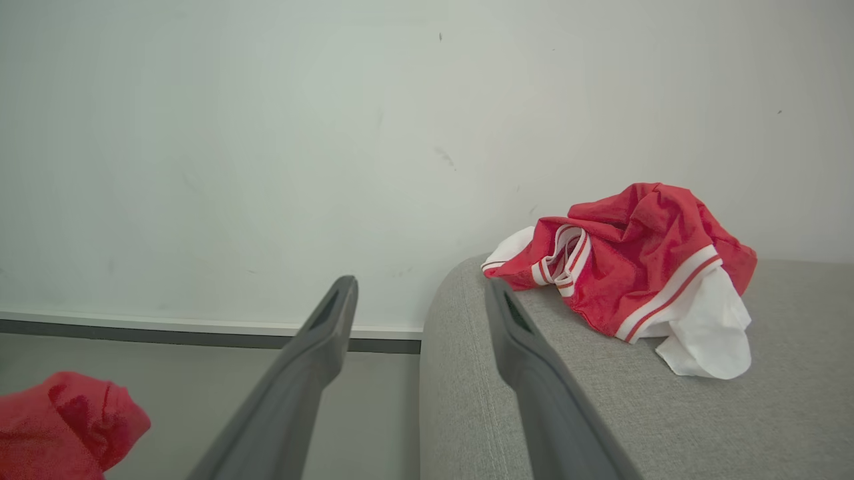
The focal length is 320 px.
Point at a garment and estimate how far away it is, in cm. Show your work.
Pixel: (642, 261)
Edges: (606, 334), (681, 188)
Size in pixels = √((681 - 606)² + (334 - 188)²) = 164 px
Actual size ≈ 13.5 cm
Depth = focal length × actual size / size in pixels = 320 × 13.5 / 164 = 26.3 cm
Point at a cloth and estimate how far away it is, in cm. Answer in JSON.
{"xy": [75, 422], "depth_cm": 22.4}
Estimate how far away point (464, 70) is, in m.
0.46
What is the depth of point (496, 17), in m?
0.43
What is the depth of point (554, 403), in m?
0.06
